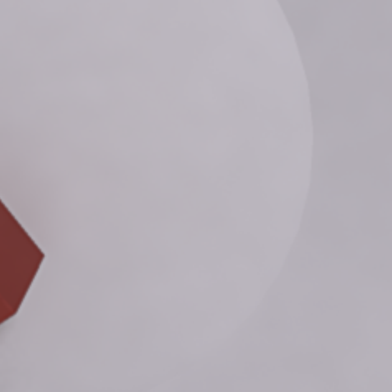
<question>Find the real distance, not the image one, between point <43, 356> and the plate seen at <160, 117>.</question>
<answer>Around 6.5 cm.</answer>
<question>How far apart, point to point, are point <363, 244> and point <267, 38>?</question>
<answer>5.0 cm</answer>
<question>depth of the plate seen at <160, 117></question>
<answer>That's 13.0 cm.</answer>
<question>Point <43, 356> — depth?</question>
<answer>14.2 cm from the camera.</answer>
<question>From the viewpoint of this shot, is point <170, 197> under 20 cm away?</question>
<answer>yes</answer>
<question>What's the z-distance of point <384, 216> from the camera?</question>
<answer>Around 13.3 cm.</answer>
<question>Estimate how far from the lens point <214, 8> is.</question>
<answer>12.5 cm from the camera.</answer>
